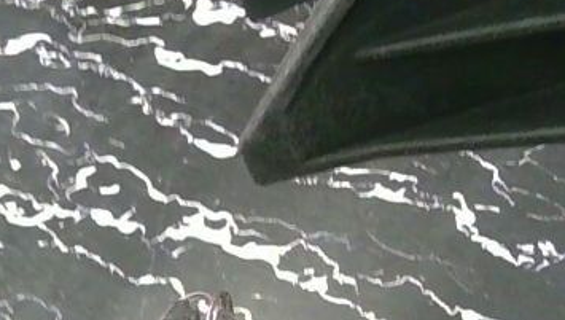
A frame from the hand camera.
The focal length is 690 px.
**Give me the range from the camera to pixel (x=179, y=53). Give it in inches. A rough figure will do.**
18 inches

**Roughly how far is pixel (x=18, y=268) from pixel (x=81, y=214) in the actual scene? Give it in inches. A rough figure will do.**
2 inches

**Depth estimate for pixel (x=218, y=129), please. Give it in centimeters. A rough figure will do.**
40 centimeters

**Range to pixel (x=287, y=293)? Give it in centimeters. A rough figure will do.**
32 centimeters

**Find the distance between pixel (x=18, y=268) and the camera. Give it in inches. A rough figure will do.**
14 inches

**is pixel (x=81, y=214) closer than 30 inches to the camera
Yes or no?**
Yes

